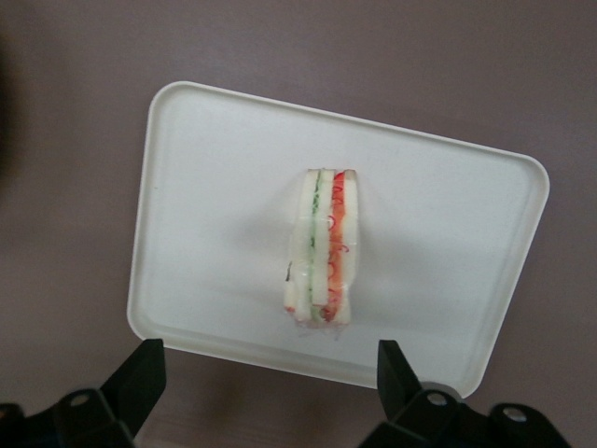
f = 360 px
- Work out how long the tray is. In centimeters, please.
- Estimated 38.3 cm.
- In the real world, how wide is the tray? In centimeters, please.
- I'd say 26.9 cm.
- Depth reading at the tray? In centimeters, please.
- I'd say 34.9 cm.
